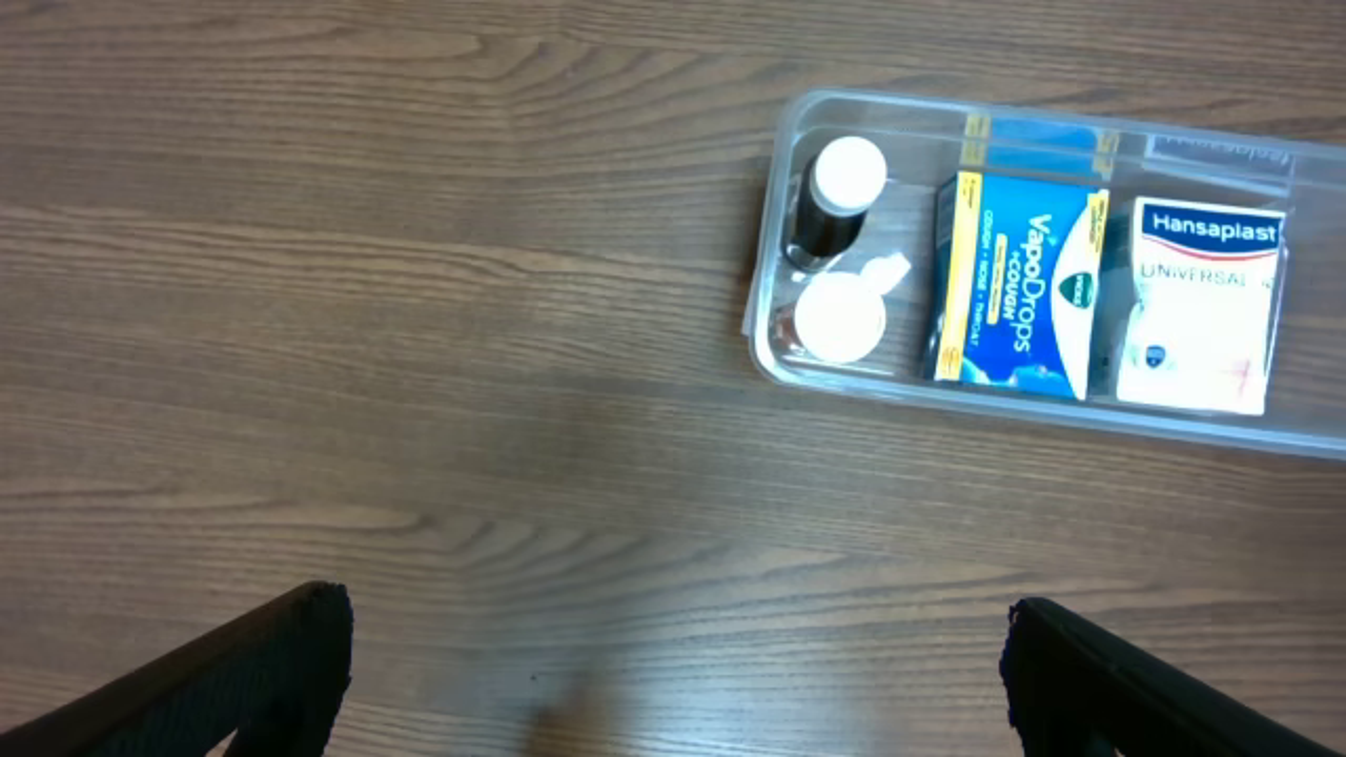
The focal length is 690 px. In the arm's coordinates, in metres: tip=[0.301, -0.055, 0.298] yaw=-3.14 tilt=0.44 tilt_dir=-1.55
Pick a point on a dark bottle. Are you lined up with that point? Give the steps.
Dark bottle: at (844, 179)
Where the gripper would land: (677, 429)
Error right in the image ≈ 0.068 m
Error up in the image ≈ 0.115 m
Image right, in the arm's axes = (cos(yaw), sin(yaw)) = (cos(-3.14), sin(-3.14)) = (-1.000, -0.002)
Image up, in the arm's axes = (-sin(yaw), cos(yaw)) = (0.002, -1.000)
Move = error right * image right + error up * image up = 0.068 * (-1.000, -0.002) + 0.115 * (0.002, -1.000) = (-0.068, -0.115) m
New position = tip + move = (0.301, -0.055) + (-0.068, -0.115) = (0.233, -0.170) m
Distance to move = sqrt((-0.068)^2 + (-0.115)^2) = 0.134 m
Lined up (within 0.02 m)? 0.134 >= 0.02, so no
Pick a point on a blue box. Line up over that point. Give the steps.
Blue box: at (1016, 223)
Where the gripper would land: (677, 429)
Error right in the image ≈ 0.178 m
Error up in the image ≈ 0.115 m
Image right, in the arm's axes = (cos(yaw), sin(yaw)) = (cos(-3.14), sin(-3.14)) = (-1.000, -0.002)
Image up, in the arm's axes = (-sin(yaw), cos(yaw)) = (0.002, -1.000)
Move = error right * image right + error up * image up = 0.178 * (-1.000, -0.002) + 0.115 * (0.002, -1.000) = (-0.178, -0.115) m
New position = tip + move = (0.301, -0.055) + (-0.178, -0.115) = (0.123, -0.170) m
Distance to move = sqrt((-0.178)^2 + (-0.115)^2) = 0.212 m
Already lined up (within 0.02 m)? 0.212 >= 0.02, so no
